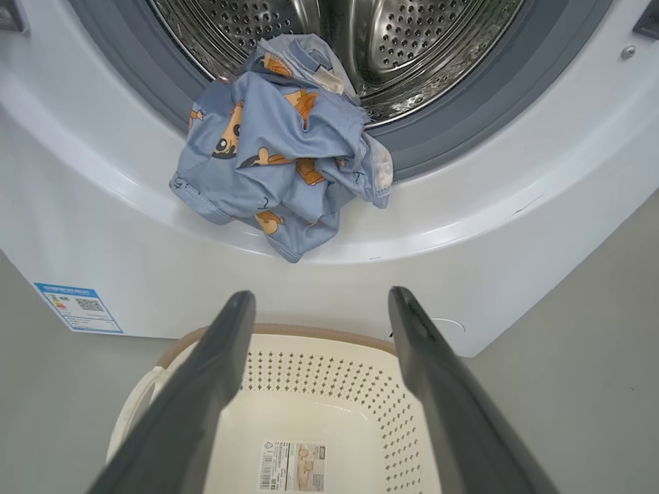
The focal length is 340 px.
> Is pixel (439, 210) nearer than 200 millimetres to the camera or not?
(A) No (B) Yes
A
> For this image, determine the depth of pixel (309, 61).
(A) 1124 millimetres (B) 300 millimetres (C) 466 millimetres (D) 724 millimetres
B
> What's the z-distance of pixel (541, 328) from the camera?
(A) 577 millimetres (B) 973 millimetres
A
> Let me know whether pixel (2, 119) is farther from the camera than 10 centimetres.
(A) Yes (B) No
A
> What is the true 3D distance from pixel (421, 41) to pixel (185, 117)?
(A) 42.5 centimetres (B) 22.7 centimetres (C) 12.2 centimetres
A
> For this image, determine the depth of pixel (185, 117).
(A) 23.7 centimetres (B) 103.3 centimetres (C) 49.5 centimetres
A
